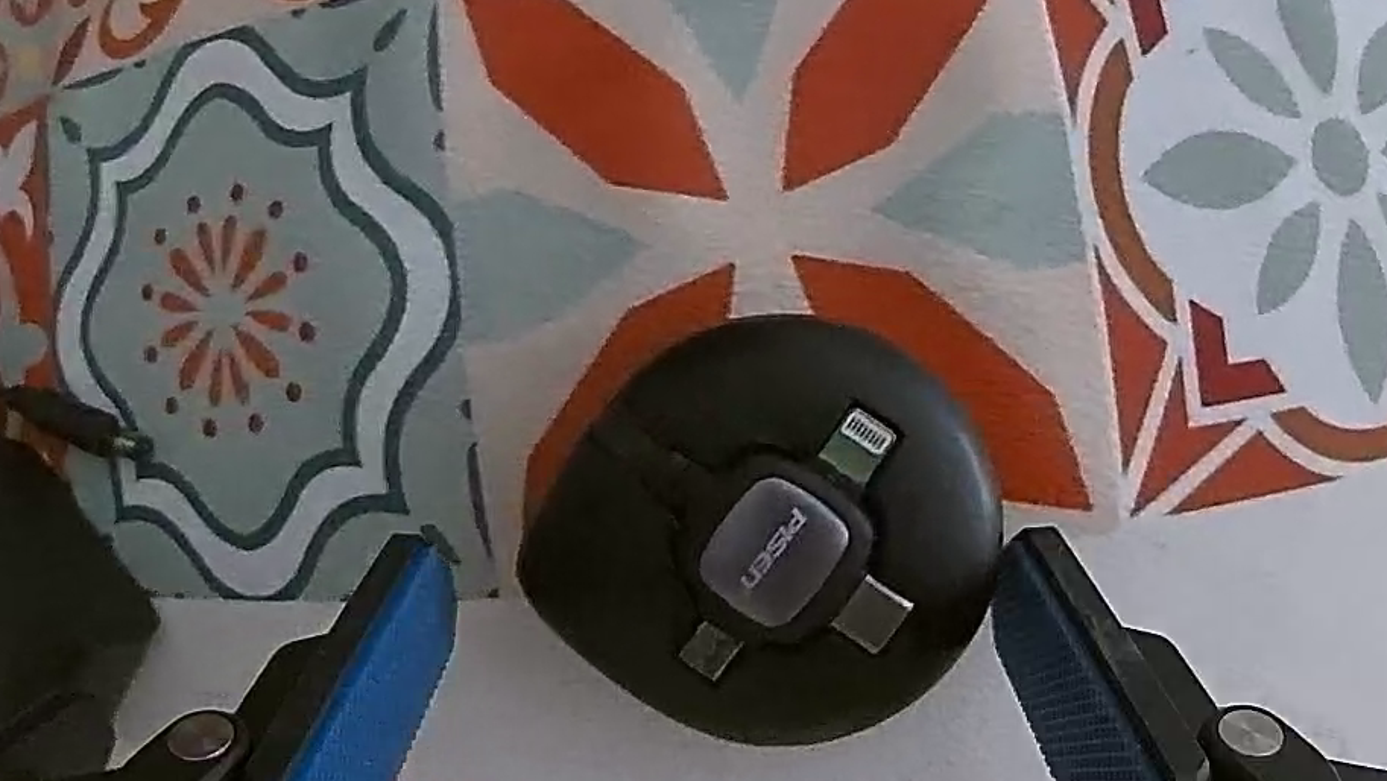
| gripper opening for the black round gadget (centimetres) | 5.2 |
